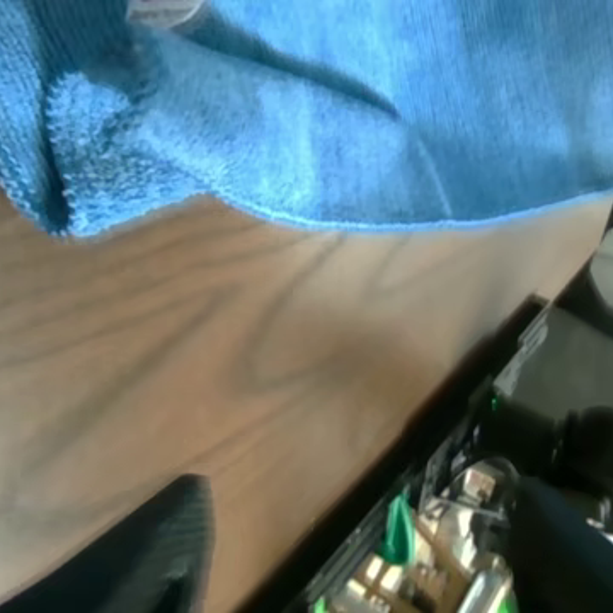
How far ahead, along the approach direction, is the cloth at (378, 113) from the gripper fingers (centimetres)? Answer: 14.9 centimetres.
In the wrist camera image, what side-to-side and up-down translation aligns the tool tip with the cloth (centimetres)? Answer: Right: 1.1 centimetres / up: 4.6 centimetres.
